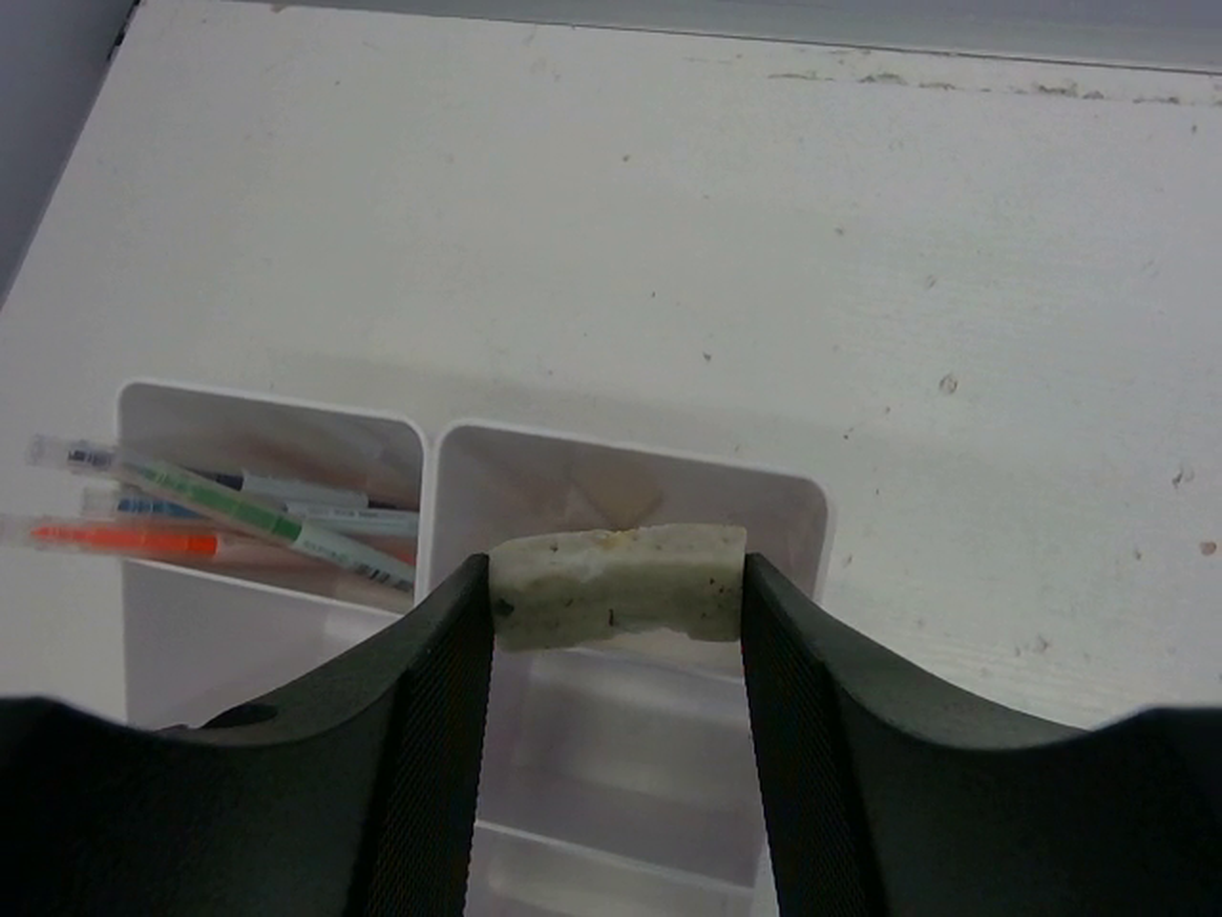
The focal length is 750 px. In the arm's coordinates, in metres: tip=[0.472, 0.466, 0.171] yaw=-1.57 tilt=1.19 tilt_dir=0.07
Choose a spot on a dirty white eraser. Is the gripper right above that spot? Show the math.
Dirty white eraser: at (617, 583)
Going straight down, the gripper lands at: (619, 560)
Error right in the picture ≈ 0.001 m
Error up in the picture ≈ -0.005 m
Picture right, in the arm's axes = (cos(yaw), sin(yaw)) = (cos(-1.57), sin(-1.57)) = (0.001, -1.000)
Picture up, in the arm's axes = (-sin(yaw), cos(yaw)) = (1.000, 0.001)
Move = error right * picture right + error up * picture up = 0.001 * (0.001, -1.000) + (-0.005) * (1.000, 0.001) = (-0.005, -0.001) m
New position = tip + move = (0.472, 0.466) + (-0.005, -0.001) = (0.467, 0.465) m
Length of the move = sqrt((-0.005)^2 + (-0.001)^2) = 0.005 m
Lined up (within 0.02 m)? 0.005 < 0.02, so yes
